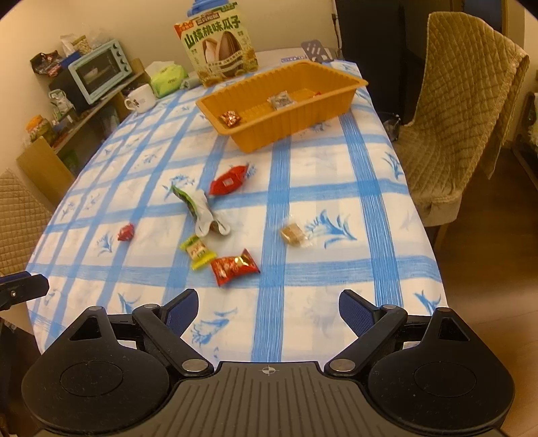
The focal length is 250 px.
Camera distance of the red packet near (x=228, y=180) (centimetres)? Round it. It's about 34 centimetres away.
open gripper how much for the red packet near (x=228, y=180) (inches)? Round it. 1 inch
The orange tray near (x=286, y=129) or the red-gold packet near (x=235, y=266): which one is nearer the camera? Looks like the red-gold packet.
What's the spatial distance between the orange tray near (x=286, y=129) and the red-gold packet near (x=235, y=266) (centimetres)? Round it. approx 25 centimetres
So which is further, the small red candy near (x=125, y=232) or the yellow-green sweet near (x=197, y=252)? I think the small red candy.
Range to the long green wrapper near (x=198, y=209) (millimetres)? 312 millimetres or so.
